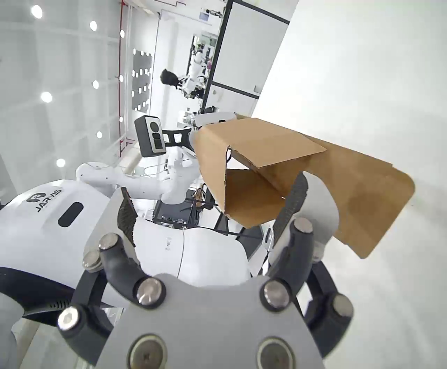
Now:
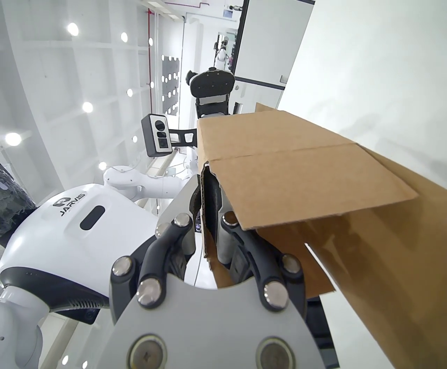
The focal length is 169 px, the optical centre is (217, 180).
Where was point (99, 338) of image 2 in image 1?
[58, 351]
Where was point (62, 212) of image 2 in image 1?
[38, 208]
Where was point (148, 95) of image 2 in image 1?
[117, 89]
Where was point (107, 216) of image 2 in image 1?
[85, 213]
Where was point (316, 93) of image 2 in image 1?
[288, 105]
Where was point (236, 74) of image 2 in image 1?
[214, 79]
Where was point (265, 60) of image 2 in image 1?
[242, 69]
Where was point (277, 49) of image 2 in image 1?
[253, 61]
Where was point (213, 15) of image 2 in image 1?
[189, 16]
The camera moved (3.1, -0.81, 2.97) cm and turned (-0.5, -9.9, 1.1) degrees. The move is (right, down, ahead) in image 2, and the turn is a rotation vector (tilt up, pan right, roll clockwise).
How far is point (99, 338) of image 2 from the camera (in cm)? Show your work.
In image 1: (58, 351)
Lens distortion: too large to triangulate
Estimated depth ≈ 377.1 cm
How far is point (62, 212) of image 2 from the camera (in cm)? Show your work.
In image 1: (38, 208)
Lens distortion: too large to triangulate
Estimated depth ≈ 33.4 cm
